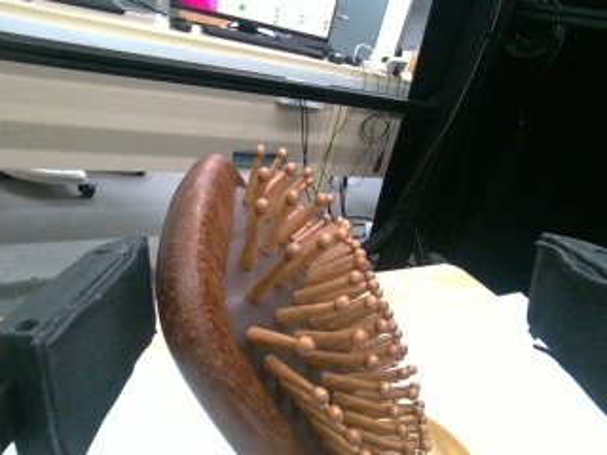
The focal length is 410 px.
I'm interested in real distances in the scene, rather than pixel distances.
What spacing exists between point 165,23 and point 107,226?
0.759m

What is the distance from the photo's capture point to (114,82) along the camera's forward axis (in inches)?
43.83

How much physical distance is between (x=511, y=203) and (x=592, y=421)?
3.702ft

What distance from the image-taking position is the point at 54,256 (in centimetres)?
131.8

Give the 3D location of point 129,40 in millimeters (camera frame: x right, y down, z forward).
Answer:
(-444, -478, 1033)

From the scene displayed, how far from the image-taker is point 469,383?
1.179ft

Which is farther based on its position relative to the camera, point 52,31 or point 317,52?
point 317,52

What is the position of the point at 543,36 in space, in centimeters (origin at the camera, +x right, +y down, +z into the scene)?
(69.5, -55.3, 119.3)

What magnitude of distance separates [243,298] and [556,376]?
1.427 ft

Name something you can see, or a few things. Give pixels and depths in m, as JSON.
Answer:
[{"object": "brush", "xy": [274, 313], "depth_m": 0.071}]

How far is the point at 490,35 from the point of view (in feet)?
3.866

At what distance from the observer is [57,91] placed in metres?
1.067

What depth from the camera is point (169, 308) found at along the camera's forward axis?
0.204ft

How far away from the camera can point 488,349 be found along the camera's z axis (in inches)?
16.13

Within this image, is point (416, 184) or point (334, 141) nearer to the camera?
point (416, 184)

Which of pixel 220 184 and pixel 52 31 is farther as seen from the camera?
pixel 52 31

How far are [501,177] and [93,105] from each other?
1.293 metres

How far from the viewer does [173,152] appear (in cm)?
131.0
